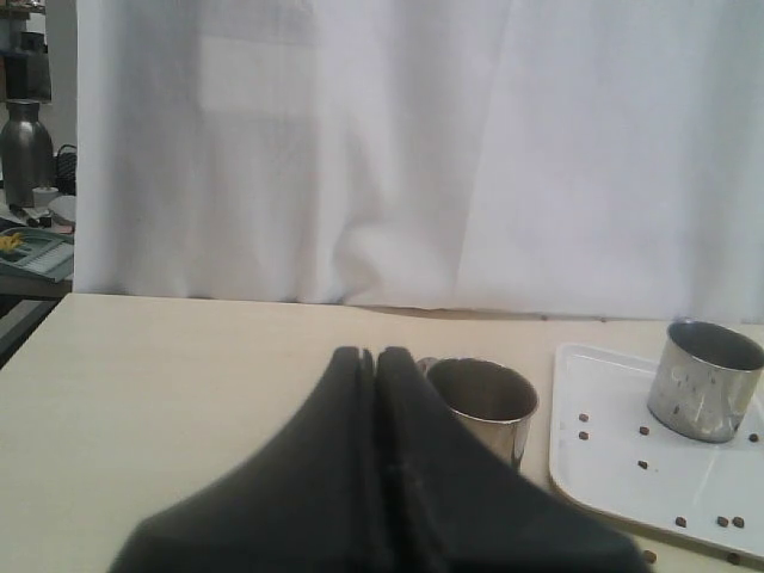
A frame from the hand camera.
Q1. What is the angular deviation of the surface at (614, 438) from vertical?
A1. Approximately 89 degrees.

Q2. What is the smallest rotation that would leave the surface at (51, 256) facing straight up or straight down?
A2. Approximately 7 degrees.

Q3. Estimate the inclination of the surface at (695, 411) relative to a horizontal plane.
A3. Approximately 90 degrees.

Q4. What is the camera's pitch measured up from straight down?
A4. Approximately 66 degrees.

